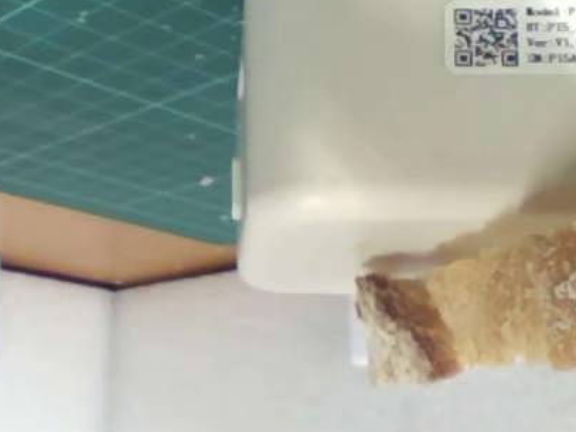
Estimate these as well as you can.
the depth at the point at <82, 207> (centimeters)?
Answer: around 45.6 centimeters
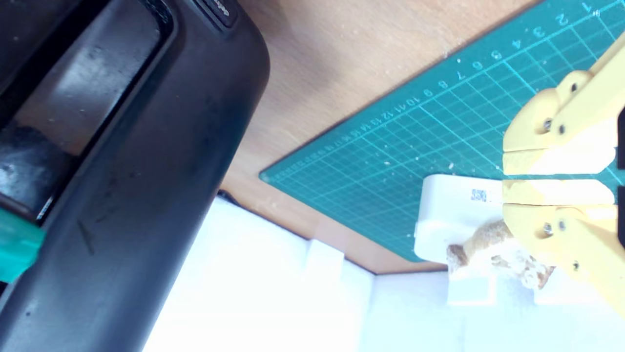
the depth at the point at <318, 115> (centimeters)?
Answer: around 36.9 centimeters
